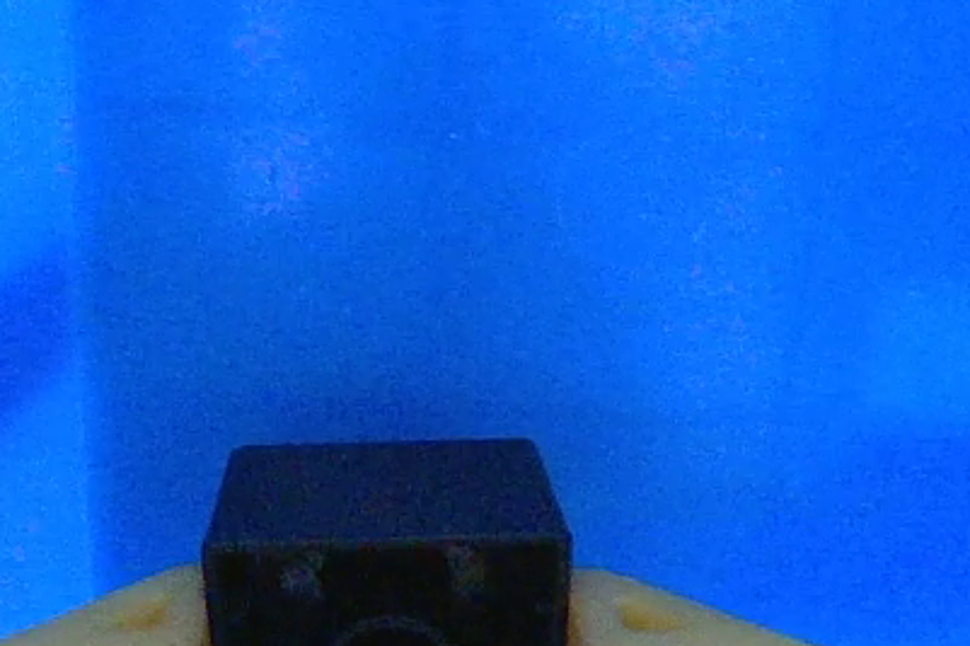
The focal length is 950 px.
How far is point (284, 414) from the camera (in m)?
0.110
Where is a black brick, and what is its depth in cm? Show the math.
Position in the image: (385, 555)
Opposite edges: (208, 642), (564, 634)
Size in the image = sqrt((564 - 208)^2 + (642 - 634)^2) = 356 px
Real size ≈ 3.0 cm
Distance from the camera = focal length * real size / size in the image = 950 * 3.0 / 356 = 8.0 cm
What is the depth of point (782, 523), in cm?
11.0
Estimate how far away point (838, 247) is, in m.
0.103
